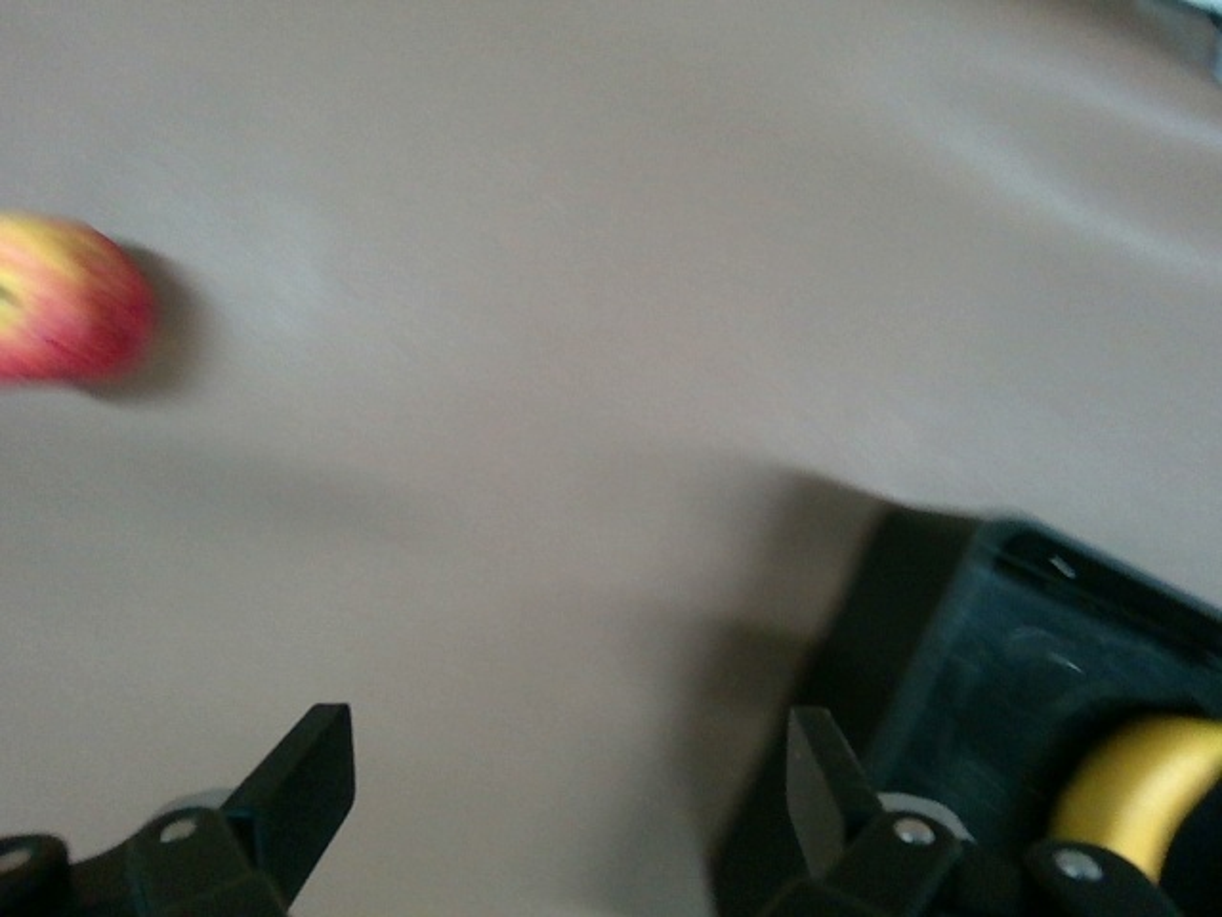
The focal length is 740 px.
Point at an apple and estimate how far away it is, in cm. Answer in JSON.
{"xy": [73, 295], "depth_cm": 27.3}
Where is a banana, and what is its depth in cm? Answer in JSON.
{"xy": [1135, 788], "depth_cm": 36.4}
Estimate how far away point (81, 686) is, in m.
0.346
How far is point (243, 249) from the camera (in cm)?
33.3
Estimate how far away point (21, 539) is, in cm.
33.7
